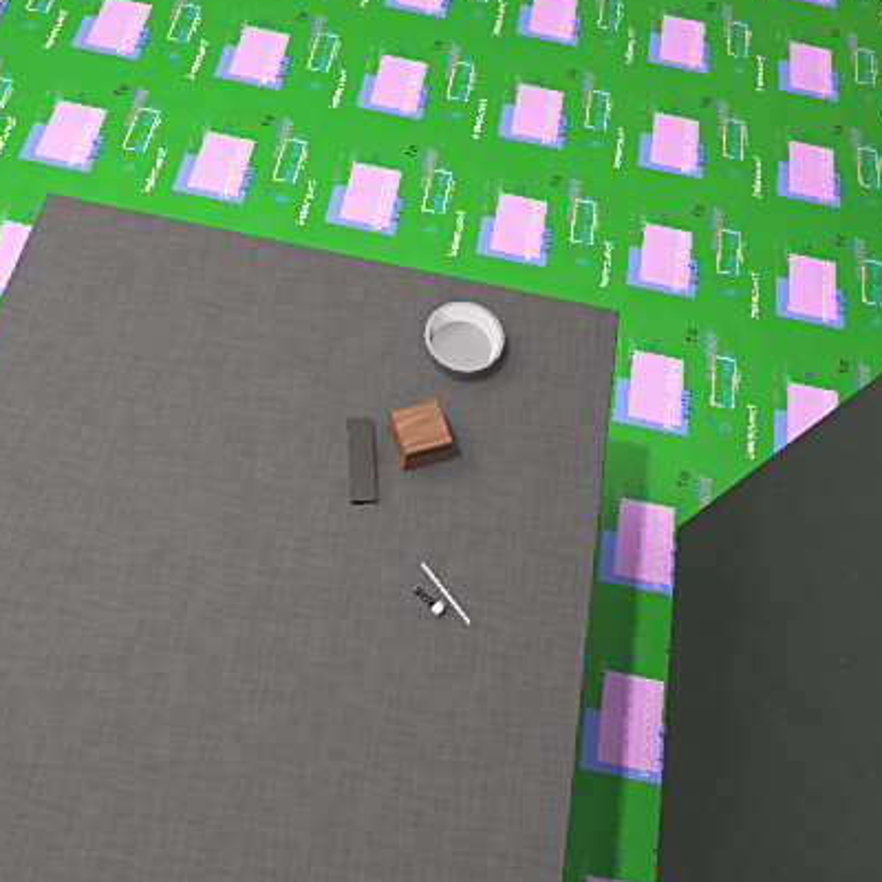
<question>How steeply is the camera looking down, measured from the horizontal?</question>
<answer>66 deg</answer>
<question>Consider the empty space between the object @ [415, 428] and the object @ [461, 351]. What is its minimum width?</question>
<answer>5 cm</answer>
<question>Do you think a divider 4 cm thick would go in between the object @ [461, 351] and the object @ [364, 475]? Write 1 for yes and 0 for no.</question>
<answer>1</answer>
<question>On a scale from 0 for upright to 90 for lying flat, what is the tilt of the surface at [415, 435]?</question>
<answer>89 deg</answer>
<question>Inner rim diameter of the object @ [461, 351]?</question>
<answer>7 cm</answer>
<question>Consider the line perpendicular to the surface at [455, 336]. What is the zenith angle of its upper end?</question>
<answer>0 deg</answer>
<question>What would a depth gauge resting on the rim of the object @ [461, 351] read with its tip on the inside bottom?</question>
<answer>2 cm</answer>
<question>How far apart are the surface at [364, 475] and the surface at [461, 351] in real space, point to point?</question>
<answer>17 cm</answer>
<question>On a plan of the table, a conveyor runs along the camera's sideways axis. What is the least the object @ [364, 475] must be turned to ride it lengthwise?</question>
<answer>85 deg</answer>
